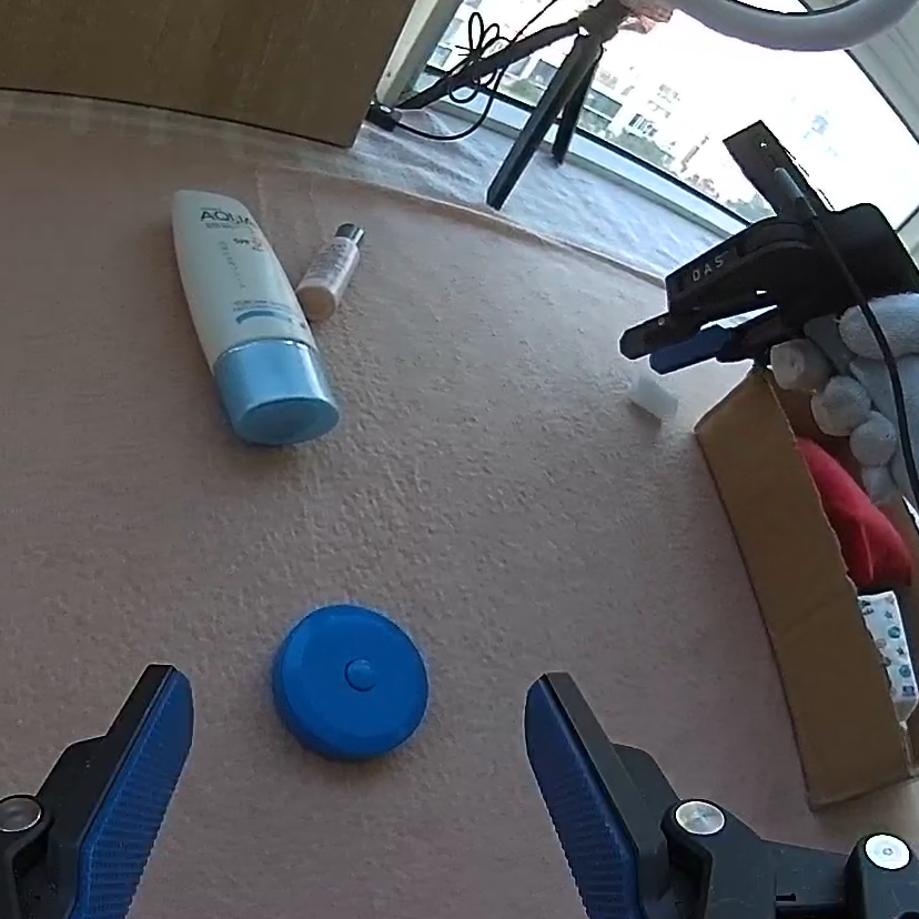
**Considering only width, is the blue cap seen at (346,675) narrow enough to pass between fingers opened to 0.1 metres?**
Yes

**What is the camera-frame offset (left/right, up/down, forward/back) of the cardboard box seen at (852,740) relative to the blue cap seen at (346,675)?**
Right 0.251 metres, down 0.067 metres, forward 0.055 metres

